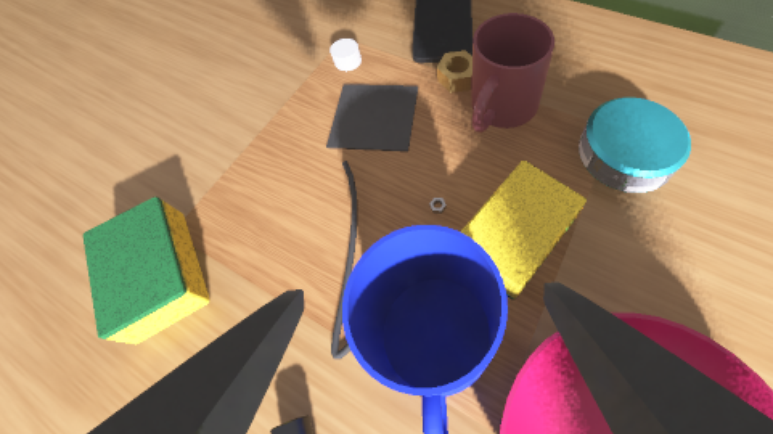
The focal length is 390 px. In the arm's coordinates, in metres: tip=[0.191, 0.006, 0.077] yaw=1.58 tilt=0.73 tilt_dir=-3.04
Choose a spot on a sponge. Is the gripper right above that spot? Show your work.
Sponge: at (524, 224)
Going straight down, the gripper lands at: (442, 342)
Gap right in the picture ≈ 0.069 m
Gap up in the picture ≈ 0.077 m
Picture right, in the arm's axes = (cos(yaw), sin(yaw)) = (cos(1.58), sin(1.58)) = (-0.009, 1.000)
Picture up, in the arm's axes = (-sin(yaw), cos(yaw)) = (-1.000, -0.009)
Move = gap right × picture right + gap up × picture up = 0.069 × (-0.009, 1.000) + 0.077 × (-1.000, -0.009) = (-0.078, 0.068) m
Goal = tip + move = (0.191, 0.006) + (-0.078, 0.068) = (0.113, 0.074) m
Distance to move = √((-0.078)² + 0.068²) = 0.103 m
Lined up (within 0.02 m)? 0.103 ≥ 0.02, so no
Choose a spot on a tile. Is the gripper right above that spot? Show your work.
Tile: at (373, 118)
Going straight down, the gripper lands at: (442, 342)
Gap right in the picture ≈ -0.060 m
Gap up in the picture ≈ 0.222 m
Picture right, in the arm's axes = (cos(yaw), sin(yaw)) = (cos(1.58), sin(1.58)) = (-0.009, 1.000)
Picture up, in the arm's axes = (-sin(yaw), cos(yaw)) = (-1.000, -0.009)
Move = gap right × picture right + gap up × picture up = -0.060 × (-0.009, 1.000) + 0.222 × (-1.000, -0.009) = (-0.221, -0.062) m
Goal = tip + move = (0.191, 0.006) + (-0.221, -0.062) = (-0.030, -0.056) m
Distance to move = √((-0.221)² + (-0.062)²) = 0.230 m
Lined up (within 0.02 m)? 0.230 ≥ 0.02, so no
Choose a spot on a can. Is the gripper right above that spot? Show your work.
Can: at (633, 145)
Going straight down, the gripper lands at: (442, 342)
Gap right in the picture ≈ 0.170 m
Gap up in the picture ≈ 0.143 m
Picture right, in the arm's axes = (cos(yaw), sin(yaw)) = (cos(1.58), sin(1.58)) = (-0.009, 1.000)
Picture up, in the arm's axes = (-sin(yaw), cos(yaw)) = (-1.000, -0.009)
Move = gap right × picture right + gap up × picture up = 0.170 × (-0.009, 1.000) + 0.143 × (-1.000, -0.009) = (-0.145, 0.169) m
Goal = tip + move = (0.191, 0.006) + (-0.145, 0.169) = (0.046, 0.175) m
Distance to move = √((-0.145)² + 0.169²) = 0.223 m
Lined up (within 0.02 m)? 0.223 ≥ 0.02, so no
